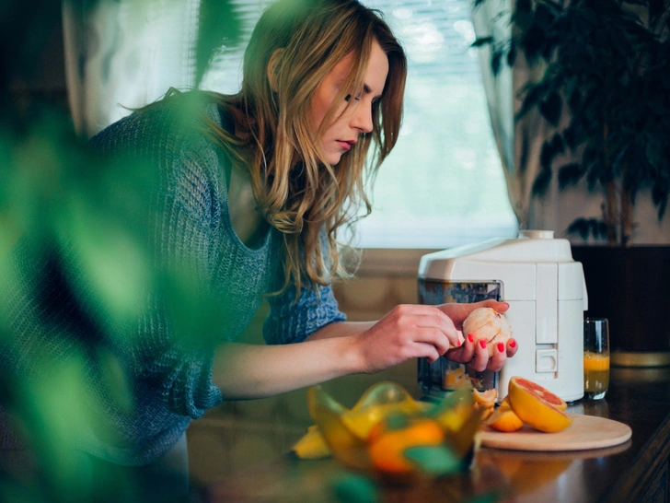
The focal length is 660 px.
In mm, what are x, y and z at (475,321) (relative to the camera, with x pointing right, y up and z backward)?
(151, -75, -707)

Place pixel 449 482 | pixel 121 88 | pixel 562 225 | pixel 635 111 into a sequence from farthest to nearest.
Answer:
1. pixel 121 88
2. pixel 562 225
3. pixel 635 111
4. pixel 449 482

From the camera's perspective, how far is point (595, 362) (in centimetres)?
91

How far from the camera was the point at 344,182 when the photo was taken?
3.08 ft

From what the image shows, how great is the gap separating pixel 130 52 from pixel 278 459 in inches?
51.4

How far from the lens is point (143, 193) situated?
24.0 inches

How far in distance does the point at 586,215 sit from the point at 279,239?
0.84m

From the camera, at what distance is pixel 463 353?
0.72 meters

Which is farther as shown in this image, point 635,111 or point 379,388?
point 635,111

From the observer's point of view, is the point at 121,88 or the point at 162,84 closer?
the point at 162,84

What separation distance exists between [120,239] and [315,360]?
10.7 inches

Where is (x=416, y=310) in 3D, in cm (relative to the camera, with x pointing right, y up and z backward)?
(8, -6, -65)

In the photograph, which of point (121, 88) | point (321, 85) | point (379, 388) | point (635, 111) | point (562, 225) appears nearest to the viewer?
point (379, 388)

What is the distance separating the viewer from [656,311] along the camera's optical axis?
1.17 meters

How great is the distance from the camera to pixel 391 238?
5.46 ft

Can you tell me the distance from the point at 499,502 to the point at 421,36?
4.45 feet

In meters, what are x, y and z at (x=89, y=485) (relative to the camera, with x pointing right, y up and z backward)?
(-0.16, -0.15, -0.43)

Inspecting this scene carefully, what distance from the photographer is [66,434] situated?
454 millimetres

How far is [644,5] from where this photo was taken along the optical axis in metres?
1.27

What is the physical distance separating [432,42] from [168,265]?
47.0 inches

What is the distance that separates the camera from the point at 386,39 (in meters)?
0.84

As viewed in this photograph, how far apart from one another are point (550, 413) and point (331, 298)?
1.48 ft

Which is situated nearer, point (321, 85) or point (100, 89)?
point (321, 85)
